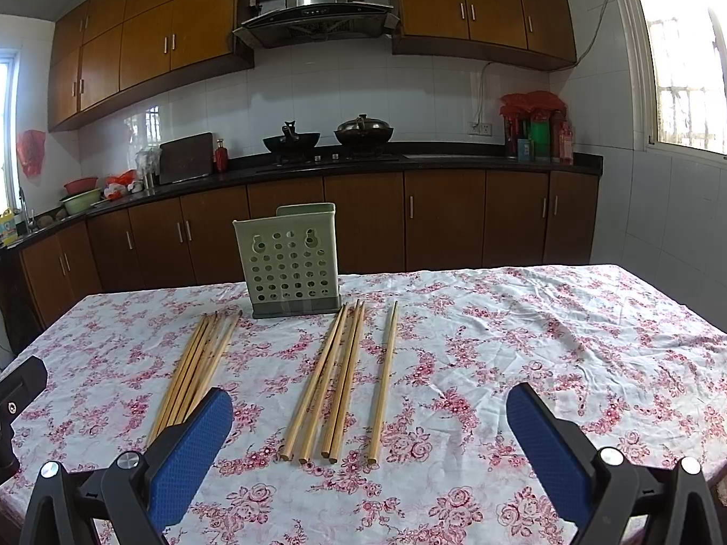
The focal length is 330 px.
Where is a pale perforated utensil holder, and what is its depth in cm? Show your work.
Location: (289, 256)
Opposite edges: (242, 264), (336, 257)
Size in the image = √((336 - 242)² + (264 - 257)²) = 94 px
True size ≈ 12.6 cm
Depth = focal length × true size / size in the image = 330 × 12.6 / 94 = 44.2 cm
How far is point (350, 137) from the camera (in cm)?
157.6
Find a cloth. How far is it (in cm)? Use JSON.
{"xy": [449, 531], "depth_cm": 17.4}
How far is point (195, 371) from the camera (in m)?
0.34
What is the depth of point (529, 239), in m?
1.62
